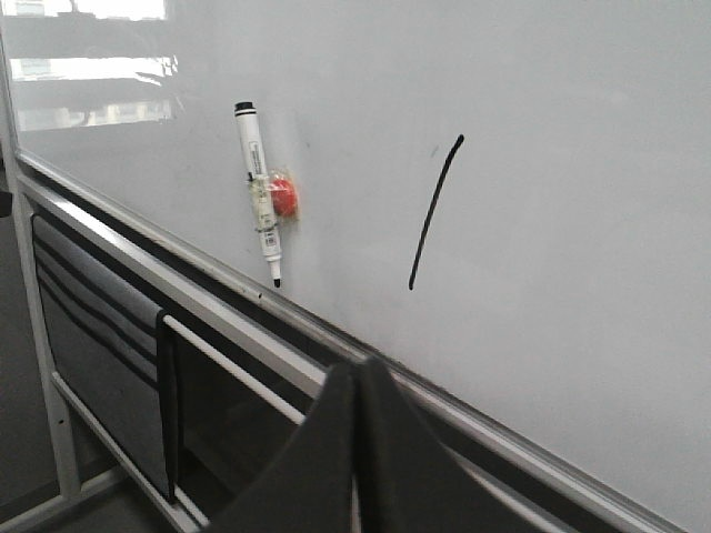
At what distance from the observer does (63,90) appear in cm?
65.1

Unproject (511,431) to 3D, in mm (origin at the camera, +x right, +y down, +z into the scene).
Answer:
(88, 102, 316)

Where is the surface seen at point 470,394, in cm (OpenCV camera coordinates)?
(6.7, 8.4, 32.9)

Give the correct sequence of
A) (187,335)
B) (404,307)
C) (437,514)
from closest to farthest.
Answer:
(437,514), (404,307), (187,335)

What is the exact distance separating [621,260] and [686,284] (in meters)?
0.03

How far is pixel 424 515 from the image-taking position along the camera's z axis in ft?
0.21

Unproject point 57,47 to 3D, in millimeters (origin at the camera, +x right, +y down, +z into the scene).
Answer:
(-349, -240, 633)

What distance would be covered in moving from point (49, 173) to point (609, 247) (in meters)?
0.73

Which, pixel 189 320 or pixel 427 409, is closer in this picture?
pixel 427 409

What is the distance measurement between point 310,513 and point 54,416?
1.21 metres

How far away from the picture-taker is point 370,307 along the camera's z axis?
1.218ft

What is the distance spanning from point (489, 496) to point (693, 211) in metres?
0.20

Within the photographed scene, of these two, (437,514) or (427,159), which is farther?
(427,159)

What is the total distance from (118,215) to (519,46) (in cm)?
50.2

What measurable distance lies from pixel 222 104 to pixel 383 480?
1.347 feet

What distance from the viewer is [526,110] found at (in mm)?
265

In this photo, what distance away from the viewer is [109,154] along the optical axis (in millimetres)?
609

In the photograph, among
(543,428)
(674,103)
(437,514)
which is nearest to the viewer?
(437,514)

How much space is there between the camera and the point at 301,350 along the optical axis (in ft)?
1.46

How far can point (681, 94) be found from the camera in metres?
0.22

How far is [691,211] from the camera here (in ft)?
0.74

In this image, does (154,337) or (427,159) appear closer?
(427,159)

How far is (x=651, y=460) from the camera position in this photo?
0.862 feet
